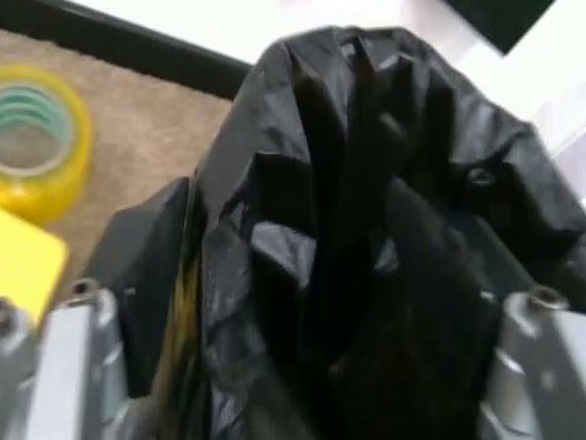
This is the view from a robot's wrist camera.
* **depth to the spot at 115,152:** 41.6 cm
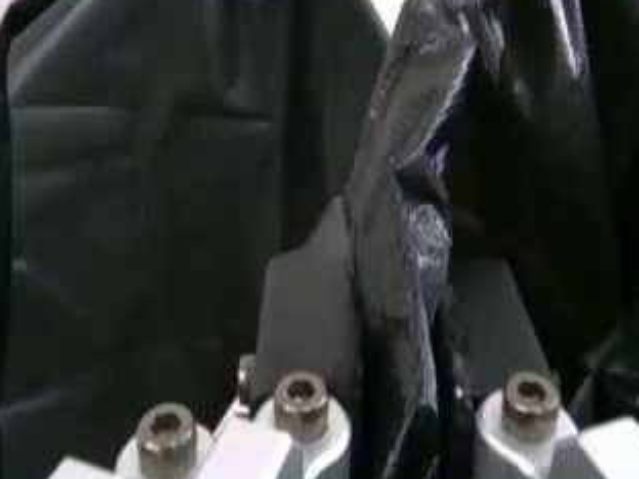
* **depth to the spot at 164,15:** 37.9 cm
